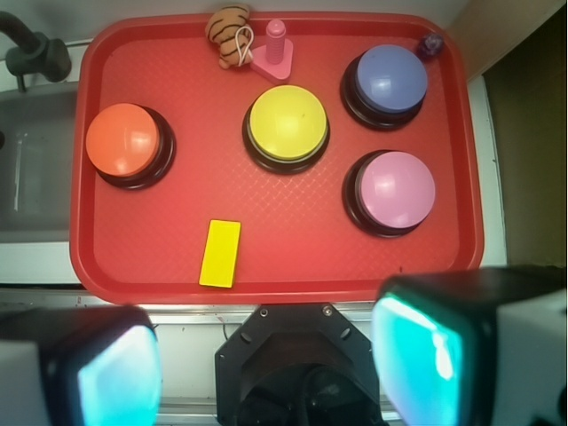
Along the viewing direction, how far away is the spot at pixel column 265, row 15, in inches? Approximately 11.9 in.
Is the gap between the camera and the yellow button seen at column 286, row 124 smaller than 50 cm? Yes.
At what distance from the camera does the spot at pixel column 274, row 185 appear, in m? The spot at pixel column 274, row 185 sits about 0.297 m away.
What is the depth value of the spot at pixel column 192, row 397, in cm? About 28.1 cm from the camera.
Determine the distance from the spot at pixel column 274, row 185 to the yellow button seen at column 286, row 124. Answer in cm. Looks like 6.1 cm.
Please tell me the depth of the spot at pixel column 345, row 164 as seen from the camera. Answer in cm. About 29.9 cm.
